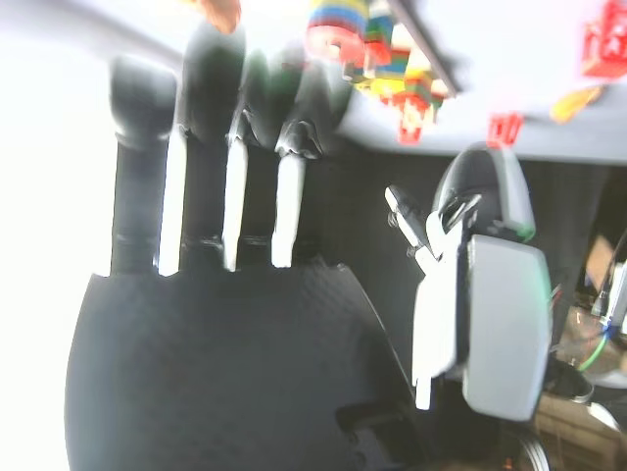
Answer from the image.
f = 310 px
How far into the scene is the spot at pixel x=276, y=44, counting from the camera, in centimetres? Round it. Format: JSON Answer: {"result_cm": 32}
Give me the range from the camera to the spot at pixel x=302, y=27. [centimetres] Round it. Format: JSON Answer: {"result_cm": 29}
Looking at this photo, what's the depth of the spot at pixel x=274, y=28, in centimetres? Round it. Format: JSON Answer: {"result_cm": 29}
What is the Euclidean distance between the spot at pixel x=302, y=27 and the spot at pixel x=276, y=44, in centimetres? Round it. Format: JSON Answer: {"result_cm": 5}
